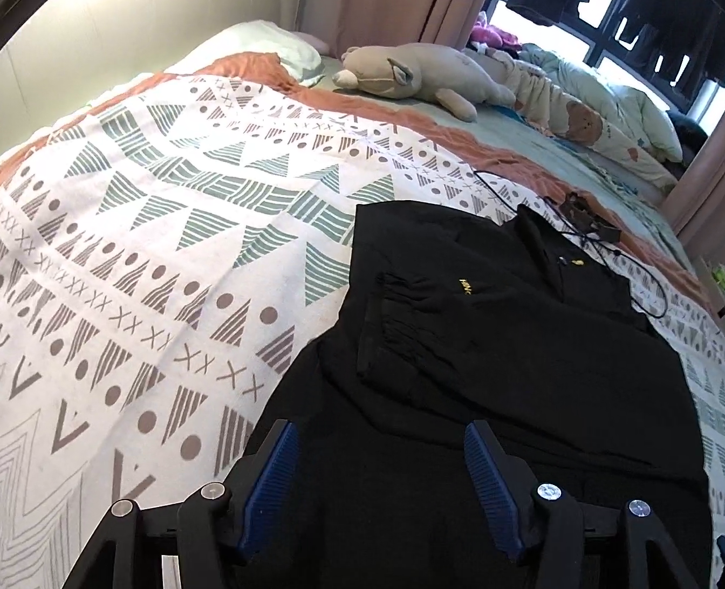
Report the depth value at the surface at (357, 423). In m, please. 0.212 m
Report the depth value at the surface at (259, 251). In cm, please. 31.2 cm
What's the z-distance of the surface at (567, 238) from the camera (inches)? 19.2 in
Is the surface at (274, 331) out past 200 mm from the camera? Yes
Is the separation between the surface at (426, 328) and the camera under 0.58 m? Yes
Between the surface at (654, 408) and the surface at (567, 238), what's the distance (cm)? 31.6 cm
